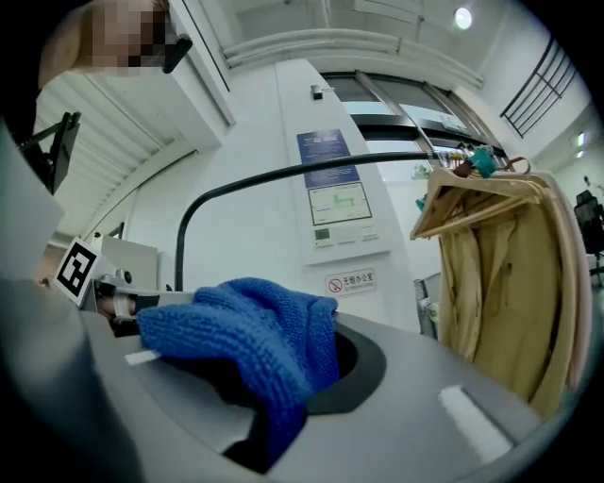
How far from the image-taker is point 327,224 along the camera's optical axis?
0.674m

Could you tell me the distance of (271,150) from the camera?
2.808ft

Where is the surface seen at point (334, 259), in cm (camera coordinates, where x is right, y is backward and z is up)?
(14.8, -63.6, -9.2)

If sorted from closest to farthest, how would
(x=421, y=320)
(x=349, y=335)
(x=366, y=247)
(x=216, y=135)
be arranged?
(x=349, y=335)
(x=366, y=247)
(x=421, y=320)
(x=216, y=135)

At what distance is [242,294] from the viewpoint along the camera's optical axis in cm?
8.2

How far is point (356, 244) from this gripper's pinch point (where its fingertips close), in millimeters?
588

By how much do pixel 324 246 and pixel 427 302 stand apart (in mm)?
836

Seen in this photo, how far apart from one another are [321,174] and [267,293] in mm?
780

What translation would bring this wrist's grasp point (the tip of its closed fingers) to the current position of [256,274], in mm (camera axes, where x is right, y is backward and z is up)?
(-227, -593, -122)

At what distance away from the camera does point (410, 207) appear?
0.980 metres

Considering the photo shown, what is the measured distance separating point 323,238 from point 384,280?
1.196ft

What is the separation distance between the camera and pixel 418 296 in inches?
30.27

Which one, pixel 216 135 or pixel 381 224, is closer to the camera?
pixel 381 224

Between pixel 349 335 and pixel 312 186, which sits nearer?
pixel 349 335

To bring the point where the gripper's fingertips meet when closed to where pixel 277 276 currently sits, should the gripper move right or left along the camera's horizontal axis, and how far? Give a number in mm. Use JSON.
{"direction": "left", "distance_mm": 112}

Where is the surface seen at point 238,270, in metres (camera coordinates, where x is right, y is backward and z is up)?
(-0.338, -0.711, -0.162)

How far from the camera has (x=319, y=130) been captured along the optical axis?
829 millimetres

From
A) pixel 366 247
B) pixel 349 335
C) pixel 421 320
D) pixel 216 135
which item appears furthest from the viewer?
pixel 216 135

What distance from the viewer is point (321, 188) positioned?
28.40 inches

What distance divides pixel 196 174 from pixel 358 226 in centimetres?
121.1

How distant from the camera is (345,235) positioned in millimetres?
649

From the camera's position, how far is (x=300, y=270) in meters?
0.681

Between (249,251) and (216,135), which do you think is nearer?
(249,251)

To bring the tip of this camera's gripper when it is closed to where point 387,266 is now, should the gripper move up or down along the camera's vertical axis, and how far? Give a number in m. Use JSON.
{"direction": "down", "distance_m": 0.076}

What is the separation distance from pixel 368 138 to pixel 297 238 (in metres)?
1.365

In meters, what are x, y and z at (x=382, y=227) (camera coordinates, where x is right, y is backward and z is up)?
(0.393, -0.638, 0.059)

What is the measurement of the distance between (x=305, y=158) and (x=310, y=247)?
0.532 meters
